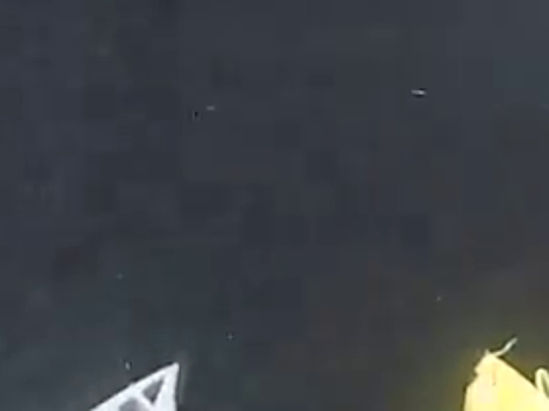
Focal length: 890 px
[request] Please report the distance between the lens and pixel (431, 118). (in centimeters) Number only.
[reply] 27.4
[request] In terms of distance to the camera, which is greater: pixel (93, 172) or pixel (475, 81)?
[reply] pixel (475, 81)
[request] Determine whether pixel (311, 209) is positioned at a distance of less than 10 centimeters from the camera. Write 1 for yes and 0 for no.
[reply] 0
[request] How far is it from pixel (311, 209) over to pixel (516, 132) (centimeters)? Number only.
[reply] 7.5
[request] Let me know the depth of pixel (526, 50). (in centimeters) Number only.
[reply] 30.0
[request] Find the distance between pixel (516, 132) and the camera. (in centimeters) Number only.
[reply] 27.7
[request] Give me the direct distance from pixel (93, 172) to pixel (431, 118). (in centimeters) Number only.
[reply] 10.4
